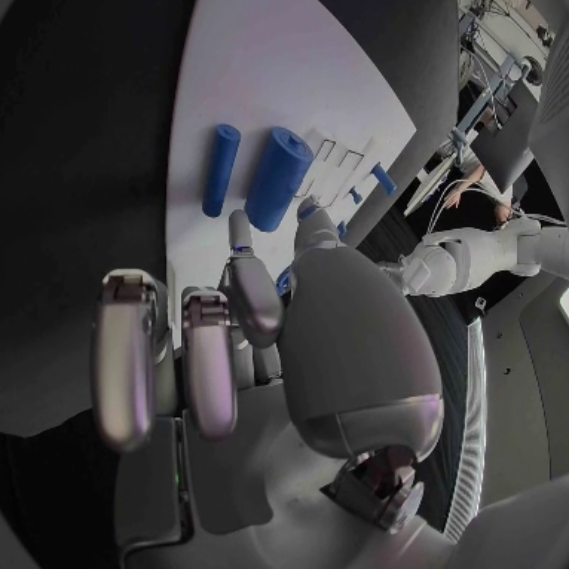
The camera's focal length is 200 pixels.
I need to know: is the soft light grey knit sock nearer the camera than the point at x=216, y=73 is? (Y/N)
not in the image
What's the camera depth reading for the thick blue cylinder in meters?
approximately 0.121 metres
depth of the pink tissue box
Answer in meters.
not visible
